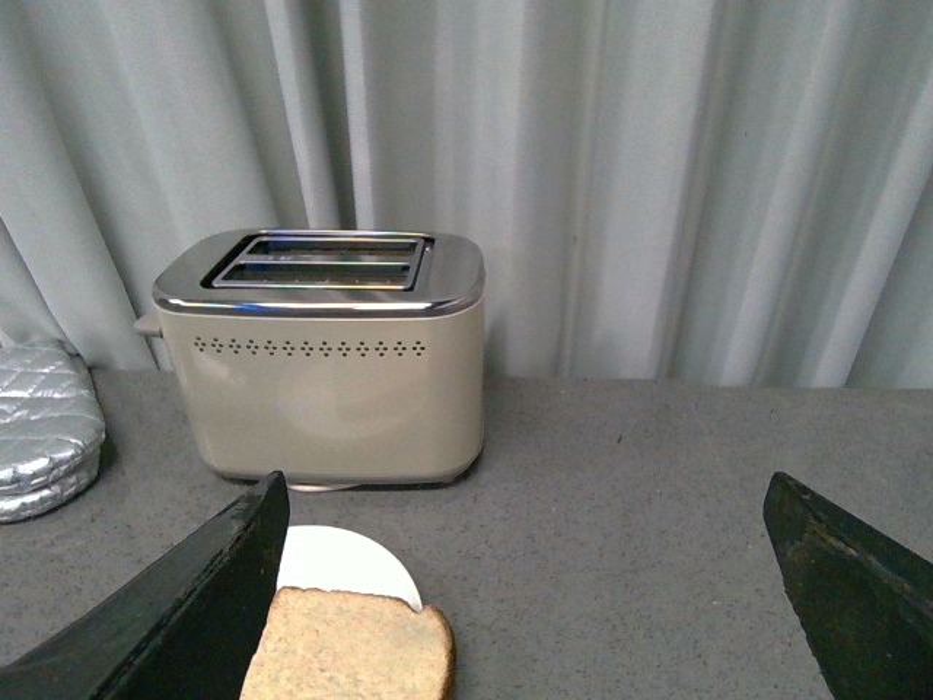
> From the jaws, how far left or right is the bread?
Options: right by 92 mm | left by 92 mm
left by 92 mm
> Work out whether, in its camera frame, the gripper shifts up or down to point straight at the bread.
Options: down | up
down
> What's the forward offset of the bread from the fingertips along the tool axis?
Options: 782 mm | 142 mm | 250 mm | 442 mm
142 mm
